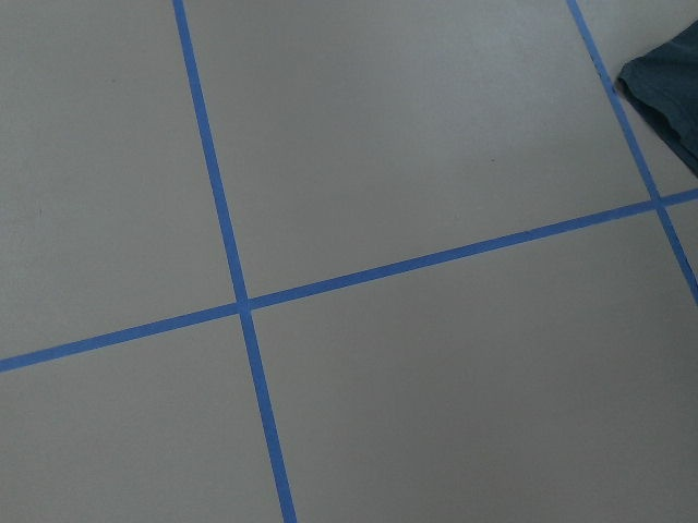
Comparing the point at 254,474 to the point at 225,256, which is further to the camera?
the point at 225,256

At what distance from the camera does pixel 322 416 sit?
1.378 ft

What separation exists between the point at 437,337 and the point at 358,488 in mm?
140

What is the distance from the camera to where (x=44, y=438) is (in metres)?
0.403

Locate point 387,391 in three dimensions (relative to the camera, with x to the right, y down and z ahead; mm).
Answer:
(32, 107, 428)

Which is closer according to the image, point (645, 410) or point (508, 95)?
point (645, 410)

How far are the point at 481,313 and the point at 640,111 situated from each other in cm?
27.1

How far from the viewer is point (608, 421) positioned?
17.03 inches

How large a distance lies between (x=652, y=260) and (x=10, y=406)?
1.873ft

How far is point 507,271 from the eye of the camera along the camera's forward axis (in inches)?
18.09

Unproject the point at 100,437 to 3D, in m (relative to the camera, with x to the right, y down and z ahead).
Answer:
(-0.199, 0.139, 0.405)

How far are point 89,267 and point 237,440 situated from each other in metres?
0.195

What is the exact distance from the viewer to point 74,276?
1.427 ft

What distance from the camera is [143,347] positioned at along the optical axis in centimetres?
42.4

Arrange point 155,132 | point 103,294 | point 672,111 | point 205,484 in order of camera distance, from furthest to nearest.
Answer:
point 672,111 → point 155,132 → point 103,294 → point 205,484

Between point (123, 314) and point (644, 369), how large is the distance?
1.487 feet

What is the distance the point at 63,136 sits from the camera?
1.525 ft

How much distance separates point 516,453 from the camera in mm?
422

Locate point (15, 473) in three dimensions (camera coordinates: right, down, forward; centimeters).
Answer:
(-26.2, 16.4, 39.5)

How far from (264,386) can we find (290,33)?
34.3 centimetres

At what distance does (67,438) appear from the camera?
1.325 feet

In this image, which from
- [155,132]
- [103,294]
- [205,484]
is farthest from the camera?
[155,132]

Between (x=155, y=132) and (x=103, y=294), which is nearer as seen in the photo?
(x=103, y=294)
